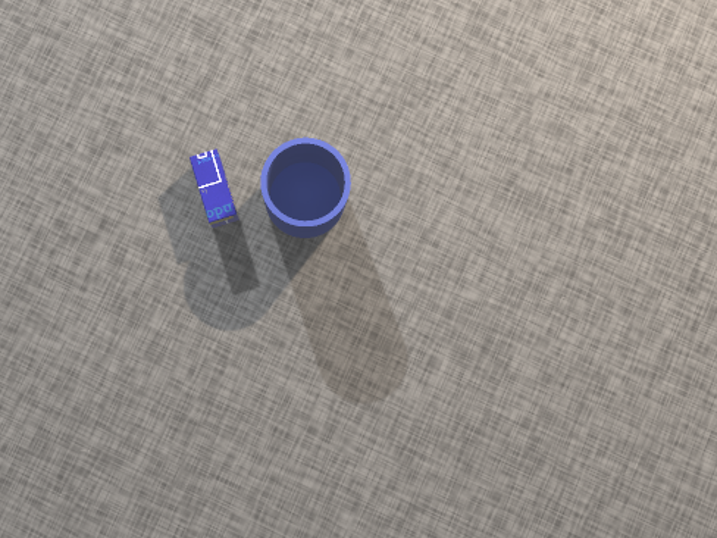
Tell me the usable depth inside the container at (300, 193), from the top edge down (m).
0.071 metres
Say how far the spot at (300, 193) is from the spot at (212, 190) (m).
0.076 metres
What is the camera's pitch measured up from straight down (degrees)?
6°
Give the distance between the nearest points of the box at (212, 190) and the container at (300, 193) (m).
0.024 metres
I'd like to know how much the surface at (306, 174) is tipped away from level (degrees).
0°
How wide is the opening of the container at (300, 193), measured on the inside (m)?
0.059 metres
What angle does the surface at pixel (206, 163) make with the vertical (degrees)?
90°
